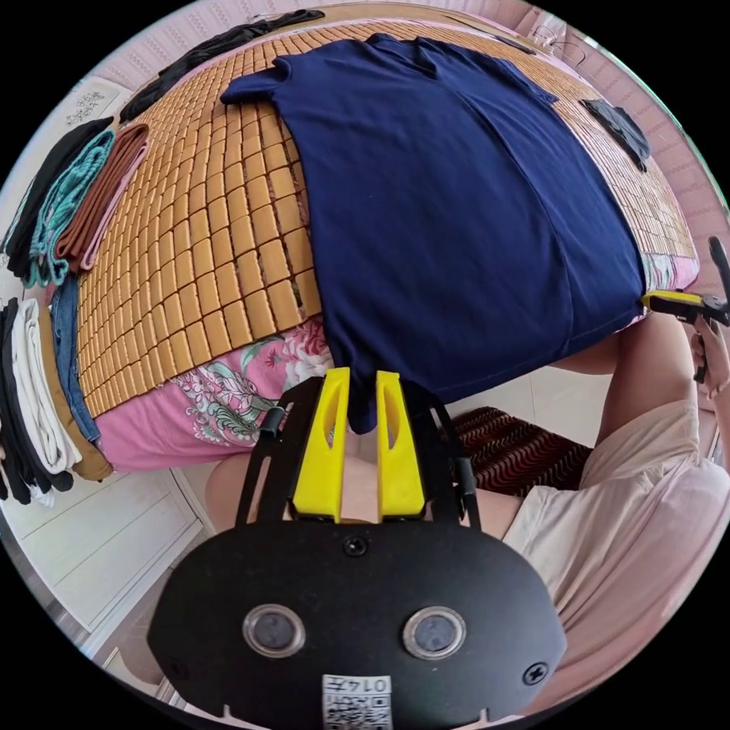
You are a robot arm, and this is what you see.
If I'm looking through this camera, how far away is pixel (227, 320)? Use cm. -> 21.6 cm
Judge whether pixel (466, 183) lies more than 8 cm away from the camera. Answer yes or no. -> yes
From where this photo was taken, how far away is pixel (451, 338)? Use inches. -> 8.3 in
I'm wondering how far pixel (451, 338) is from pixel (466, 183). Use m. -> 0.179 m
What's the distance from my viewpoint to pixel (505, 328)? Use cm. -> 21.1 cm
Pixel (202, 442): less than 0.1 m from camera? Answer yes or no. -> no
